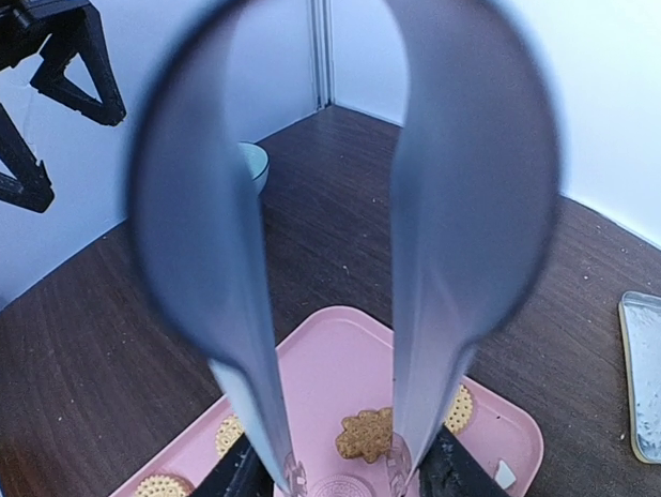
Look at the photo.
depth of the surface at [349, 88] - 63cm
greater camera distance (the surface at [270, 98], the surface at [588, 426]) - the surface at [270, 98]
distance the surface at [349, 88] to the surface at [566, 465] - 65cm
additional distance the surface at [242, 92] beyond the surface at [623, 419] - 33cm
